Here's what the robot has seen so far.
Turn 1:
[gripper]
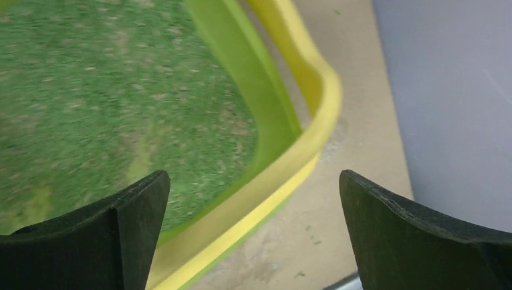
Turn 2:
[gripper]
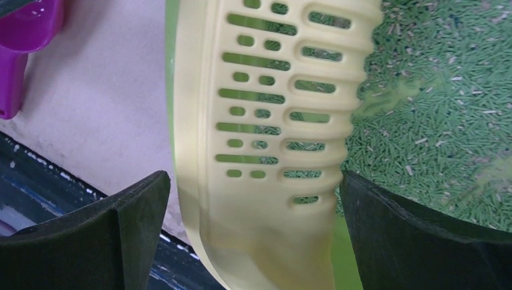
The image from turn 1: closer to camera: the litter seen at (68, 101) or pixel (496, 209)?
The litter seen at (68, 101)
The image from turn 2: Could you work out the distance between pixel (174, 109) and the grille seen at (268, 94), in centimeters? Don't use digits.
Four centimetres
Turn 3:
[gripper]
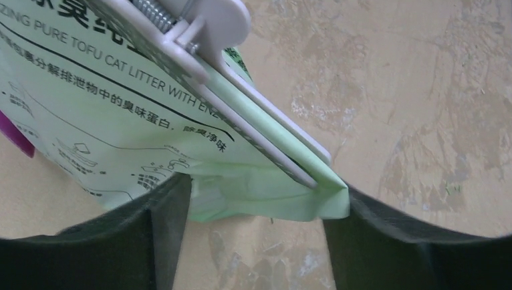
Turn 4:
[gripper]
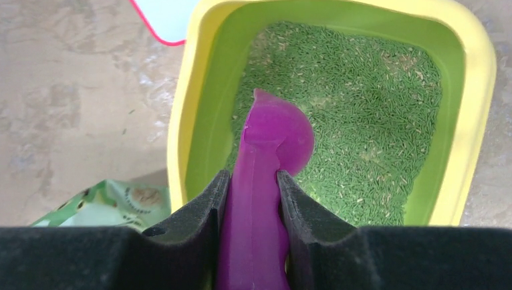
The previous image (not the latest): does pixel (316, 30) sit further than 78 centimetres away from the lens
No
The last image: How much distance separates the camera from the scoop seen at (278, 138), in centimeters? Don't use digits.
Seventeen centimetres
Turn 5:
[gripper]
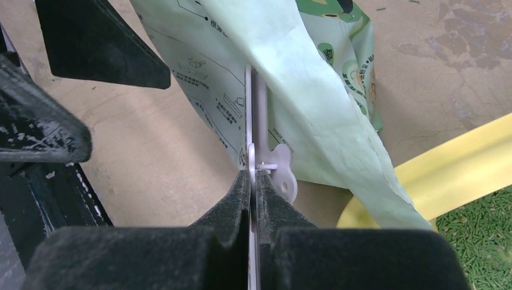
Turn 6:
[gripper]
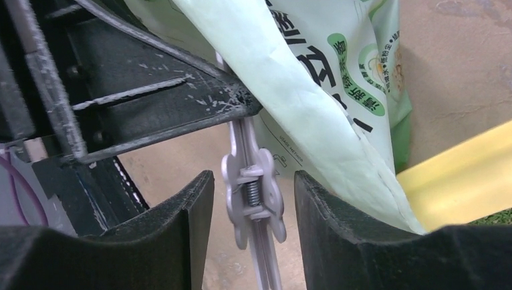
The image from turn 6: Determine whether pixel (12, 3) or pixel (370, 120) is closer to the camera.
Pixel (12, 3)
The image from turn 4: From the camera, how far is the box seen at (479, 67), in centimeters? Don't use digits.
Eighteen centimetres
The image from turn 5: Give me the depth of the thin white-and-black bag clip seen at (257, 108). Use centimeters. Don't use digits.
Seventeen centimetres
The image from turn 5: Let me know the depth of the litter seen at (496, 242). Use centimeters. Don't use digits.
Twenty-four centimetres
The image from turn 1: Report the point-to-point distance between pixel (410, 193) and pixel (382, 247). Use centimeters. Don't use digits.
Thirty-three centimetres
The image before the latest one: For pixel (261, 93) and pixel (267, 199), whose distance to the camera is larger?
Pixel (261, 93)
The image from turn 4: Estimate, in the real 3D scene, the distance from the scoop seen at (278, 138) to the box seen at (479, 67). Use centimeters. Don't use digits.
Fourteen centimetres
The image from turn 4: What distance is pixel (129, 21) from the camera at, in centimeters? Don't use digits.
Forty-six centimetres
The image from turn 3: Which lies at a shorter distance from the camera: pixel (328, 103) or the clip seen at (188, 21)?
The clip seen at (188, 21)
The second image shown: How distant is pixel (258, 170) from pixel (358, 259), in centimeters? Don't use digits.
Six centimetres
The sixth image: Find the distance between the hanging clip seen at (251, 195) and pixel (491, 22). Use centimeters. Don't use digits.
Twenty-six centimetres
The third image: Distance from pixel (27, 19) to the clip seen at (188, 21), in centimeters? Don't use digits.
Seven centimetres
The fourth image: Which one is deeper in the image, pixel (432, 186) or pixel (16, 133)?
Pixel (16, 133)
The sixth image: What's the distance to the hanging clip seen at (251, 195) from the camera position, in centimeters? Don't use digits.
Fourteen centimetres
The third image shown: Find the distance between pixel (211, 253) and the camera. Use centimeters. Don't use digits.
Twenty-six centimetres
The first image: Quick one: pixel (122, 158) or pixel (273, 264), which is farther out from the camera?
Pixel (273, 264)
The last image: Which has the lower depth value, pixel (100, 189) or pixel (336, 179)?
Pixel (336, 179)
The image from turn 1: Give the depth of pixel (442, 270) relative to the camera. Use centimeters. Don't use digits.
Seven centimetres
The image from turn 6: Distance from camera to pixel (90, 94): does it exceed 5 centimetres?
Yes
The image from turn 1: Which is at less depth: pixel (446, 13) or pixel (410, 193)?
Pixel (446, 13)
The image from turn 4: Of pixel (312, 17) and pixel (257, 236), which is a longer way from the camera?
Pixel (312, 17)
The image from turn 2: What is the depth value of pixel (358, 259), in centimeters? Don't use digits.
Twelve centimetres
